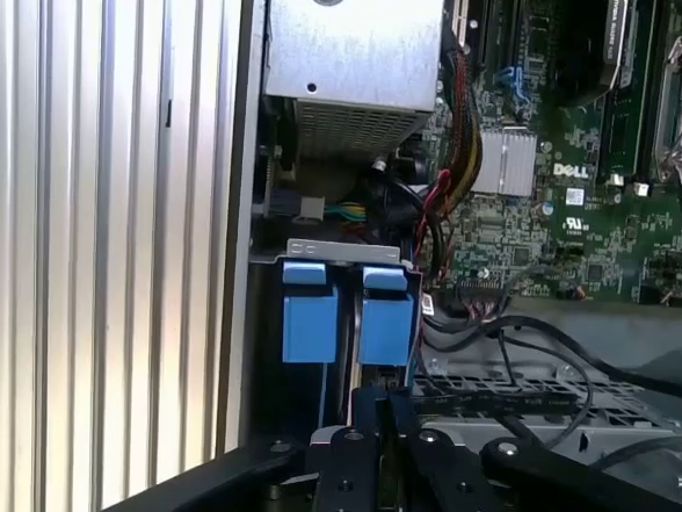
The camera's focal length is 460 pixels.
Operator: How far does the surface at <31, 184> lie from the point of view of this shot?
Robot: 30.8 cm
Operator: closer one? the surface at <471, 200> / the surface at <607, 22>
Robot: The surface at <607, 22>
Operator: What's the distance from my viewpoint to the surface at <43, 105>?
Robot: 30.7 cm
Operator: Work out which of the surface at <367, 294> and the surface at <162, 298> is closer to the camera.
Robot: The surface at <367, 294>
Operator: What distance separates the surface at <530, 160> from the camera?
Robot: 31.3 cm
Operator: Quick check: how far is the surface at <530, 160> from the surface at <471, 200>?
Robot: 4.7 cm
